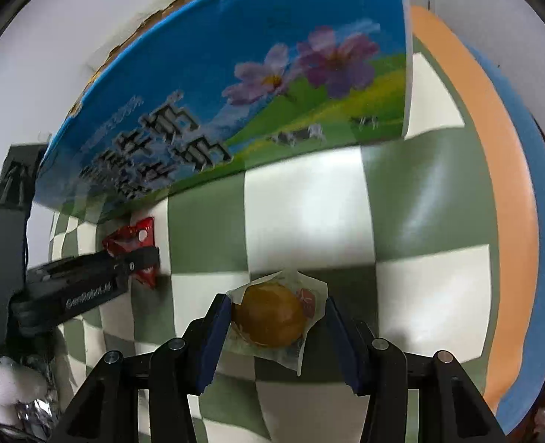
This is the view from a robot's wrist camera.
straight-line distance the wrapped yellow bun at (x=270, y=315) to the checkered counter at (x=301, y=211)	0.07 m
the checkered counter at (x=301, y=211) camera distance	0.16 m
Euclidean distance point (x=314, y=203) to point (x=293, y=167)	0.03 m
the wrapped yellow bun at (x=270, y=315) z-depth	0.12 m
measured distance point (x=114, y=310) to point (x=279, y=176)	0.24 m
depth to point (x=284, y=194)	0.16 m
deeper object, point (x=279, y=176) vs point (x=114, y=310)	point (x=114, y=310)
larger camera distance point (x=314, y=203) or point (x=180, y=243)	point (x=180, y=243)
